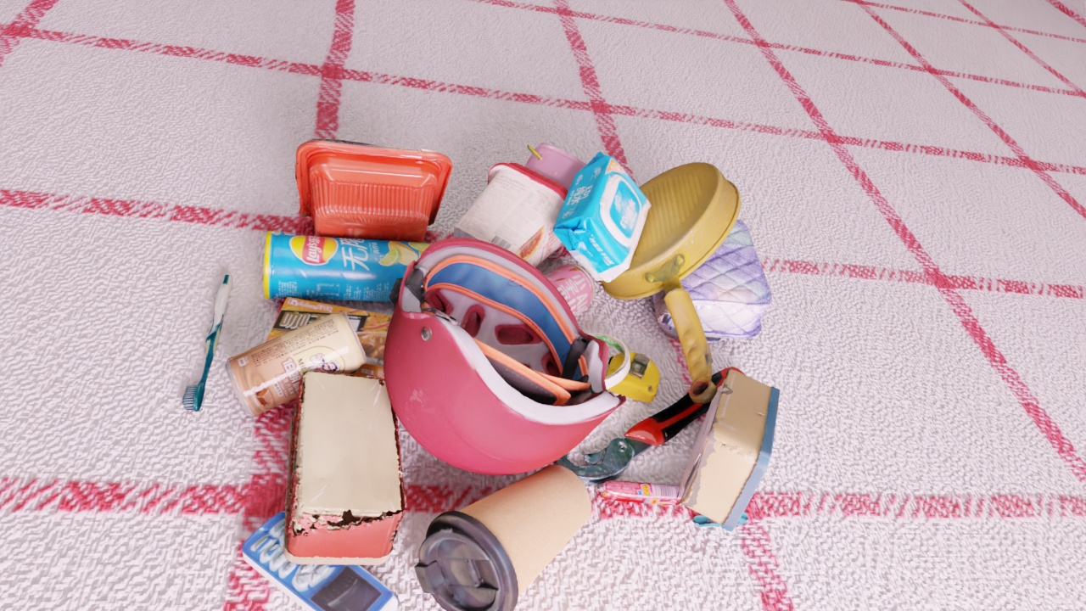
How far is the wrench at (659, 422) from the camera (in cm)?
81.0
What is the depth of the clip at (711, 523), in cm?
73.2
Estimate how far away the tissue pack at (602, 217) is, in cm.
88.9
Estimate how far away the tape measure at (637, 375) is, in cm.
84.3
